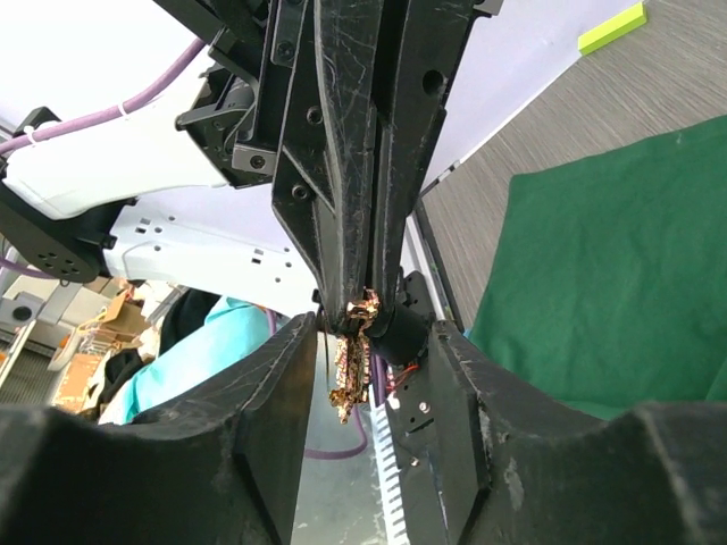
Lateral offset, tool tip to the brooch at (x=353, y=365)? Answer: 4 mm left, approximately.
Work out how far the brooch at (x=353, y=365) is from the camera's viewpoint. Answer: 142 mm from the camera.
